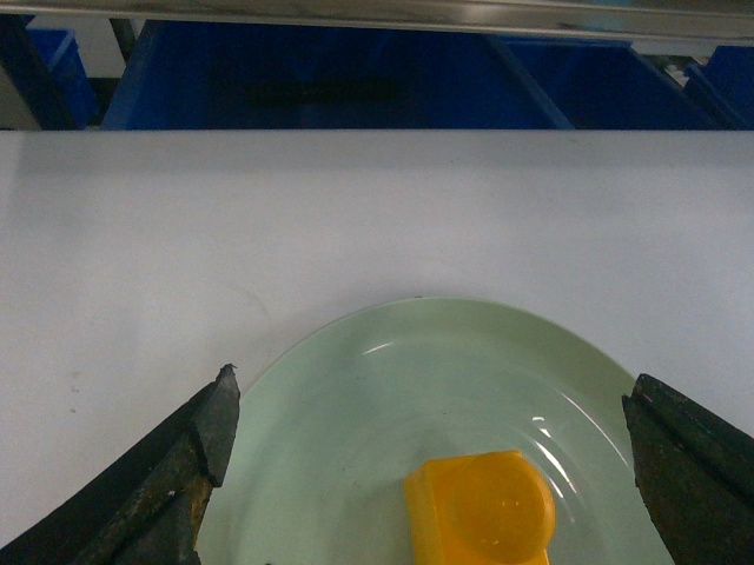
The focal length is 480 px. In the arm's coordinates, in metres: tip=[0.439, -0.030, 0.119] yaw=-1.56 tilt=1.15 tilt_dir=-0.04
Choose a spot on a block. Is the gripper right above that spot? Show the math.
Block: pixel (484, 513)
Spot straight below the gripper: (389, 490)
Offset right in the picture ≈ 0.017 m
Offset up in the picture ≈ -0.017 m
Picture right, in the arm's axes = (cos(yaw), sin(yaw)) = (cos(-1.56), sin(-1.56)) = (0.011, -1.000)
Picture up, in the arm's axes = (-sin(yaw), cos(yaw)) = (1.000, 0.011)
Move = offset right · picture right + offset up · picture up = 0.017 · (0.011, -1.000) + (-0.017) · (1.000, 0.011) = (-0.017, -0.017) m
Target = tip + move = (0.439, -0.030) + (-0.017, -0.017) = (0.422, -0.047) m
Distance to move = √((-0.017)² + (-0.017)²) = 0.024 m
Lined up (within 0.02 m)? 0.024 ≥ 0.02, so no
